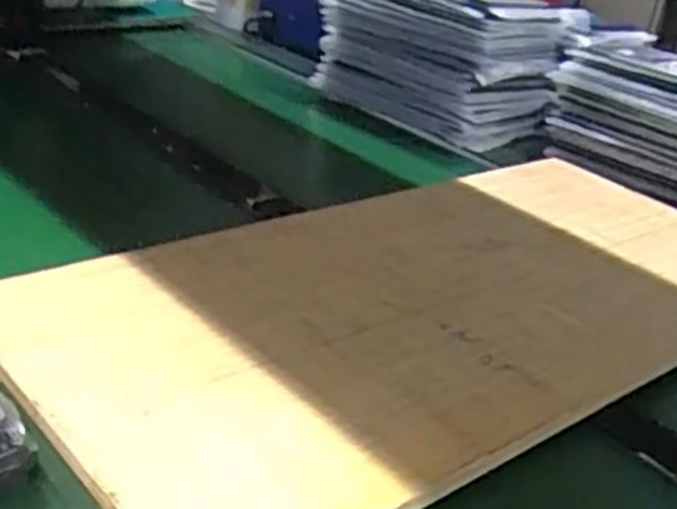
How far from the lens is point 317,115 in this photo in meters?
1.203

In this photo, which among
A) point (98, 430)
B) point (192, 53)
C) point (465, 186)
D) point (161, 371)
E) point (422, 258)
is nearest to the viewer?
point (98, 430)

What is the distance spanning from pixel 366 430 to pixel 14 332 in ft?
0.812

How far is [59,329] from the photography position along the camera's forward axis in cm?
58.8

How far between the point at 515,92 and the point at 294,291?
0.555 meters

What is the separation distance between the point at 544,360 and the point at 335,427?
7.20 inches

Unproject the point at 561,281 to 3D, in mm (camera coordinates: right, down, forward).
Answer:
(198, 24, 742)

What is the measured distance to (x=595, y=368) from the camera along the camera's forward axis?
2.032ft

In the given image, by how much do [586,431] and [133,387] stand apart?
0.308 m

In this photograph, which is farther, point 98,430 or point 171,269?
point 171,269

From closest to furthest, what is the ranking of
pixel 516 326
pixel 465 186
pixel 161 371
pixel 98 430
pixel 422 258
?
pixel 98 430, pixel 161 371, pixel 516 326, pixel 422 258, pixel 465 186

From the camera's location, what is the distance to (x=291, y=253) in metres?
0.729

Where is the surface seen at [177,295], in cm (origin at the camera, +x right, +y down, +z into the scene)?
(-12.3, 3.2, 65.2)

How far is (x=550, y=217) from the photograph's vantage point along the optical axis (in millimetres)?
864

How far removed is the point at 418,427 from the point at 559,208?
42.8cm

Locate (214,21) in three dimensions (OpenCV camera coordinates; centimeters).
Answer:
(-21.5, -40.5, 151.3)

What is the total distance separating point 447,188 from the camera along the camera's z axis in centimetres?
91.5

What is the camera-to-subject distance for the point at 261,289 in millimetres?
670

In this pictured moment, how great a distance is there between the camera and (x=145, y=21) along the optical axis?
1508 mm

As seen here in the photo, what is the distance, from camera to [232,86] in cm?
129.6

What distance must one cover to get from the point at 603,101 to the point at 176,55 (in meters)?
0.730

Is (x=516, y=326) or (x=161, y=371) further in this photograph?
(x=516, y=326)

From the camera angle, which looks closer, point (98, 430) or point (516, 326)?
point (98, 430)
